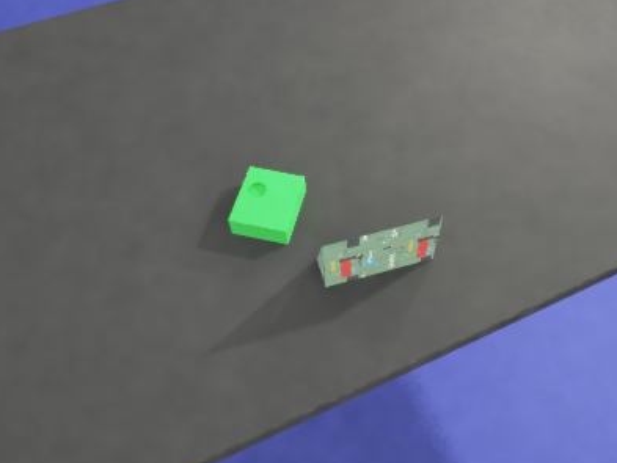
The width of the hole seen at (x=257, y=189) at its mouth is 2 cm.
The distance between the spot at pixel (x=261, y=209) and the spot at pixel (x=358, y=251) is 15 cm.
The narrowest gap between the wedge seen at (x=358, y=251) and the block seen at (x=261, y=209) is 4 cm.
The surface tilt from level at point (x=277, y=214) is 0°.
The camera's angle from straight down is 32°.
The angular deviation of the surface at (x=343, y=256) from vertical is 0°.
